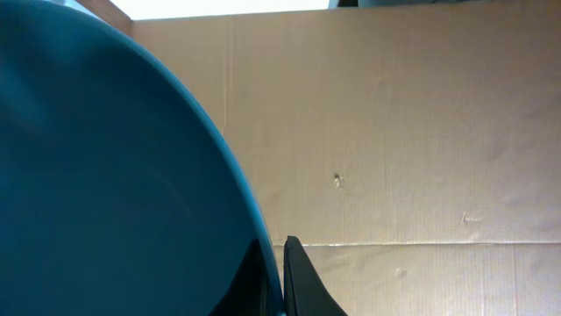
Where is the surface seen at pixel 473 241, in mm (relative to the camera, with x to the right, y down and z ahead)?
(324, 141, 466)

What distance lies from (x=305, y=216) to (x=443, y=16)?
403 millimetres

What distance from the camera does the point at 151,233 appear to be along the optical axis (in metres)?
0.138

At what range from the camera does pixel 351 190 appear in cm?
48.5

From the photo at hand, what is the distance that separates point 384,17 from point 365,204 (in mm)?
315

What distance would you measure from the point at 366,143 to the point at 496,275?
0.306 metres

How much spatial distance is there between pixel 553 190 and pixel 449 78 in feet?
0.801

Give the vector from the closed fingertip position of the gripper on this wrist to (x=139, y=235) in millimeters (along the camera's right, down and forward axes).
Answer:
(-68, 4, 45)

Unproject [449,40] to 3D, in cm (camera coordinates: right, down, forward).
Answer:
(28.1, -19.0, 46.2)

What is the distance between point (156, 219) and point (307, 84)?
396 mm

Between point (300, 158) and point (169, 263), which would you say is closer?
point (169, 263)

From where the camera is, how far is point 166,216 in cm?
13.6

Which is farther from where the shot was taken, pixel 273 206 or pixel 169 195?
pixel 273 206

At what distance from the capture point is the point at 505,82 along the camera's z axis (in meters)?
0.455

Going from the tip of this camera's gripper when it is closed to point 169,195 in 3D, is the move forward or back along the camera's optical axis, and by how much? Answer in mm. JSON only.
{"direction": "forward", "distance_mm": 41}

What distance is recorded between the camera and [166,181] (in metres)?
0.135

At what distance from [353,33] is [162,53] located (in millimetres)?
337

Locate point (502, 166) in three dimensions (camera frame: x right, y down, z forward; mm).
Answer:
(366, 16, 459)

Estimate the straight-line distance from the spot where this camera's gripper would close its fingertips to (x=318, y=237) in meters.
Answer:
0.419

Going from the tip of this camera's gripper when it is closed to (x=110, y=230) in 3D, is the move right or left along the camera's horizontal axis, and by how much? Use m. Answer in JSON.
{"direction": "left", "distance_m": 0.085}

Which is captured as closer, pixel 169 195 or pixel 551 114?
pixel 169 195

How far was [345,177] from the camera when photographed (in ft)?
1.591

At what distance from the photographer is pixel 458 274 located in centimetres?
47.4

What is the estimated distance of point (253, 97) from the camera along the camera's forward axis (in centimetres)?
49.5

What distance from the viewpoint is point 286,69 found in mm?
488
